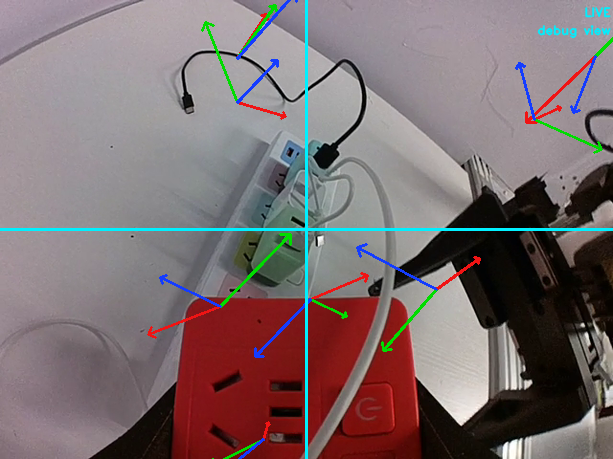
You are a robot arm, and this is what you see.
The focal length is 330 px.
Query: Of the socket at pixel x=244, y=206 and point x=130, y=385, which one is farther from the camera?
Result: the socket at pixel x=244, y=206
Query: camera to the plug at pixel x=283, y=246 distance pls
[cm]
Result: ~20.0 centimeters
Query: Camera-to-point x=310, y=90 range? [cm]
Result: ~47.5 centimeters
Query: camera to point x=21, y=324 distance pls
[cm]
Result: ~15.2 centimeters
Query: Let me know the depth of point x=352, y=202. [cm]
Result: ~38.1 centimeters
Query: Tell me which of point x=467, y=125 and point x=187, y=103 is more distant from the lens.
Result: point x=467, y=125
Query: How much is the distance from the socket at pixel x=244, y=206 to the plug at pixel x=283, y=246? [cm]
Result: ~7.3 centimeters
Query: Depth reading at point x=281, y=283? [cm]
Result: ~23.9 centimeters
